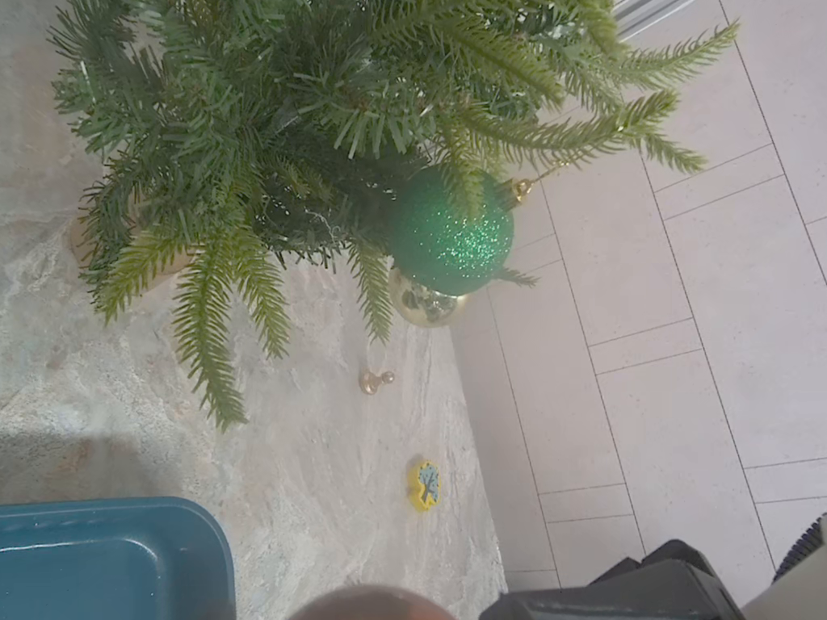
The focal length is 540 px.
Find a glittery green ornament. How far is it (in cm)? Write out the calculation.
Position in the image: (449, 250)
Opposite edges: (391, 227), (512, 238)
Size in the image = √((512 − 391)² + (238 − 227)²) = 121 px
Real size ≈ 5.5 cm
Distance = focal length × real size / size in the image = 540 × 5.5 / 121 = 24.5 cm
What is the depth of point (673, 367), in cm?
68.1
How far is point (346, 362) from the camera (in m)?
0.596
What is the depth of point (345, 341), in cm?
60.5
